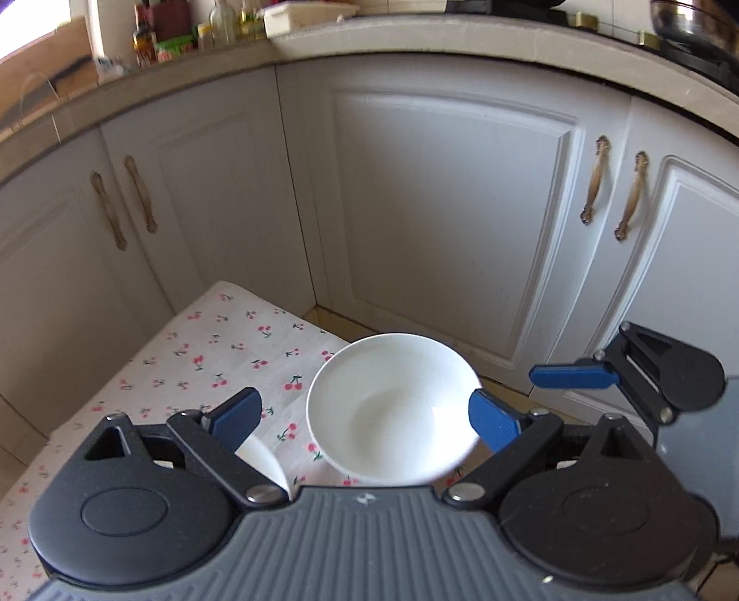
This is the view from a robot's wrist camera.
Pixel [191, 90] is how far from the camera? In m, please. No need to be exact. Reply in plain English. -> Measured from the camera, pixel [191, 90] is 0.44 m away.
Pixel [433, 44] is how far from the camera? In m, please. No need to be exact. Reply in plain English. -> Measured from the camera, pixel [433, 44] is 0.36 m away.
Pixel [425, 315] is how far from the camera? In m, please. No need to be exact. Reply in plain English. -> Measured from the camera, pixel [425, 315] is 0.80 m away.
Pixel [307, 211] is how far from the camera? In m, please. No need to be exact. Reply in plain English. -> Measured from the camera, pixel [307, 211] is 0.80 m away.
Pixel [523, 179] is how far from the camera? In m, please. No need to be exact. Reply in plain English. -> Measured from the camera, pixel [523, 179] is 0.47 m away.
